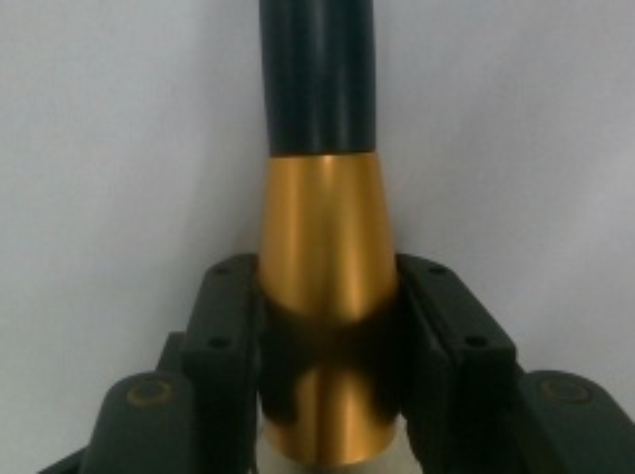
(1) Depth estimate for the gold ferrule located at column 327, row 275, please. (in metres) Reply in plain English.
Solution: The gold ferrule located at column 327, row 275 lies at roughly 0.077 m from the camera.
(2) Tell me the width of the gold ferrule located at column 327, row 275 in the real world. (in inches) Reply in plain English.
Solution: From the image, the width of the gold ferrule located at column 327, row 275 is estimated at 0.7 in.
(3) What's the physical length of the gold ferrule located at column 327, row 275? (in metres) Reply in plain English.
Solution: Lengthwise, the gold ferrule located at column 327, row 275 comes in at around 0.043 m.
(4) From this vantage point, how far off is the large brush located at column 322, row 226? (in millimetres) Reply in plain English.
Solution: The estimated depth of the large brush located at column 322, row 226 from the camera is 76 mm.
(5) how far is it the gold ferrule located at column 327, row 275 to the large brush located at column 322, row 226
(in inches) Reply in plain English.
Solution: The straight-line distance between the gold ferrule located at column 327, row 275 and the large brush located at column 322, row 226 is 0.3 in.
